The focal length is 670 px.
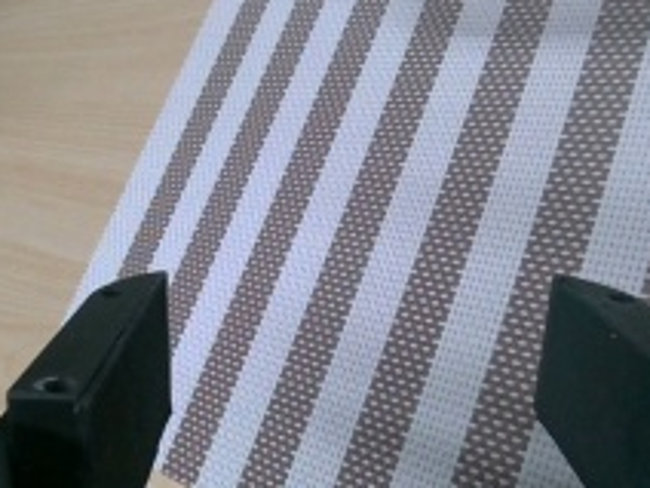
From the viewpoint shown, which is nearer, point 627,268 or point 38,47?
point 627,268

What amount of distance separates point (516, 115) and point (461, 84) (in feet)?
0.06

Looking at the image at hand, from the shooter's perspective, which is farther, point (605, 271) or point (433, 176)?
point (433, 176)

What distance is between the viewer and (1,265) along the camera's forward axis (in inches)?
8.89

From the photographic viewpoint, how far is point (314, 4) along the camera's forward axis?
0.662 ft

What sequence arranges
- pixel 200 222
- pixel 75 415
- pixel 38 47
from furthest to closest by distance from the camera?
1. pixel 38 47
2. pixel 200 222
3. pixel 75 415

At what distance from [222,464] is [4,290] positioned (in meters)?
0.12

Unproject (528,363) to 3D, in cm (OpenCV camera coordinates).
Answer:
(3.9, 2.3, 12.8)

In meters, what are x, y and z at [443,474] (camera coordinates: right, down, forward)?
(0.022, 0.044, 0.127)

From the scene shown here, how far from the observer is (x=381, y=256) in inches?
6.03

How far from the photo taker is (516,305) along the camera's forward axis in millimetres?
133

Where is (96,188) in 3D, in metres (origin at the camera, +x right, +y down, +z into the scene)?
(-0.075, -0.018, 0.217)

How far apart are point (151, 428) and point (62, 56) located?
0.22 m

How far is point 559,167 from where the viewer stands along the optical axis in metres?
0.14

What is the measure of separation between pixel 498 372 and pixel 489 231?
3.1 centimetres

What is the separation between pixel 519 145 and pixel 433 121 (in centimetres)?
2.3

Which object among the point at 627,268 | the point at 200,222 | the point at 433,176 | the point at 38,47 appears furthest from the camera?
the point at 38,47

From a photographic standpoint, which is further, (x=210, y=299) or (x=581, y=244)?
(x=210, y=299)

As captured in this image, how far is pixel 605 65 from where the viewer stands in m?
0.15

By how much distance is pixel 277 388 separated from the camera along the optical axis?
0.15 meters

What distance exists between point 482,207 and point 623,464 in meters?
0.08

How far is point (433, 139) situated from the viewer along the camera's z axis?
160 mm

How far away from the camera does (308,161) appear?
177mm
